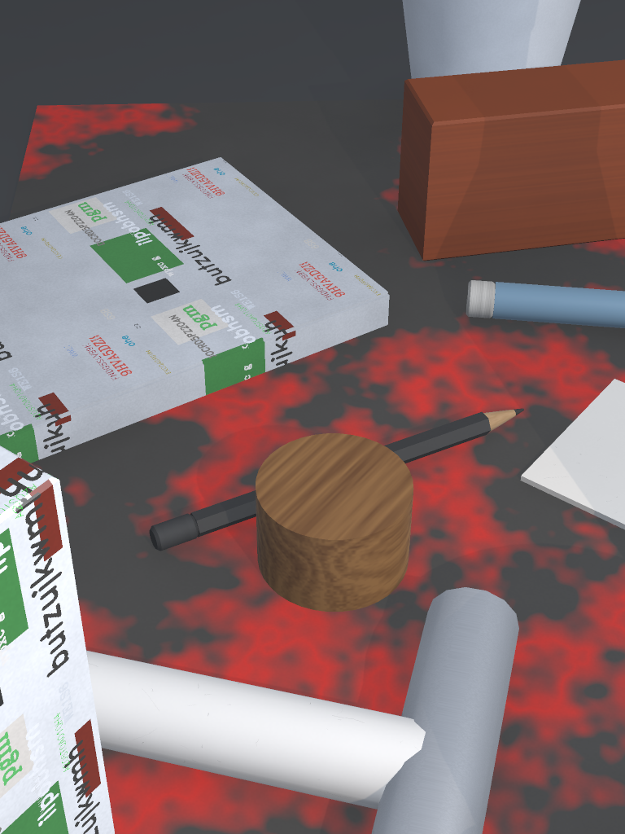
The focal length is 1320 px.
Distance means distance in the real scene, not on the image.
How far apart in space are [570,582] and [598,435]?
0.07 m

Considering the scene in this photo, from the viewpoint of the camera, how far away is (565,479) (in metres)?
0.45

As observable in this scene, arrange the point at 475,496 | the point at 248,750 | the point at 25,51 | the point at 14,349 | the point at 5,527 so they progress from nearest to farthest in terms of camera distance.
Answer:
1. the point at 5,527
2. the point at 248,750
3. the point at 475,496
4. the point at 14,349
5. the point at 25,51

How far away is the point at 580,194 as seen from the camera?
55.5cm

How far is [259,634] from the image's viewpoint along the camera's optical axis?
1.312 feet

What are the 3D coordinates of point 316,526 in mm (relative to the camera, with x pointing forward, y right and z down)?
(391, 1, 32)

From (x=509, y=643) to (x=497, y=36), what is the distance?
0.32 meters

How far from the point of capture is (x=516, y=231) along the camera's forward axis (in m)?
0.56

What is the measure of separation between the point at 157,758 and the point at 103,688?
0.02 meters

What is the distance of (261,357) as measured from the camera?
0.49 m

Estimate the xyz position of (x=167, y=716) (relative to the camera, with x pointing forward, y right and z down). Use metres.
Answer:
(0.347, -0.038, 0.079)

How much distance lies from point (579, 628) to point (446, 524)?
59 millimetres

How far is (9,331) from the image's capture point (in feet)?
1.62

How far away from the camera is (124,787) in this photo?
1.173 ft

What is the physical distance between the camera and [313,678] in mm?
387

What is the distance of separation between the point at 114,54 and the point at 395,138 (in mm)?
181

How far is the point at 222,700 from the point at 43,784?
0.339 feet

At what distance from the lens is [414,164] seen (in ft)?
1.81

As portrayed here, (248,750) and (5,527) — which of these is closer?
(5,527)

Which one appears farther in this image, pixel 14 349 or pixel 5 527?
pixel 14 349

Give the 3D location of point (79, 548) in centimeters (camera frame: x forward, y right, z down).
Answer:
(42.8, -7.6, 4.3)

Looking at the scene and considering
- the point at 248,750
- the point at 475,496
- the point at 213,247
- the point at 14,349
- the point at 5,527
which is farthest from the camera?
the point at 213,247
